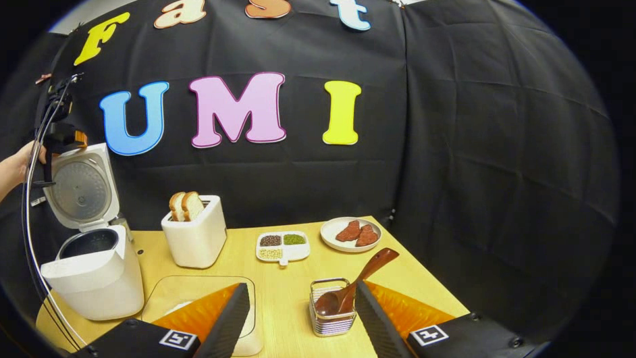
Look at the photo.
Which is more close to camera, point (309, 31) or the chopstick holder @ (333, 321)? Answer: It's the chopstick holder @ (333, 321).
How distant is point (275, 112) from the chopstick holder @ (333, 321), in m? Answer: It's about 0.764m.
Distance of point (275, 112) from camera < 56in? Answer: Yes
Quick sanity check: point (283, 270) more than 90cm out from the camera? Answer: No
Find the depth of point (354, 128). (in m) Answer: Point (354, 128) sits about 0.907m away.
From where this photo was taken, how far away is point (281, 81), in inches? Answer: 29.6in or so.
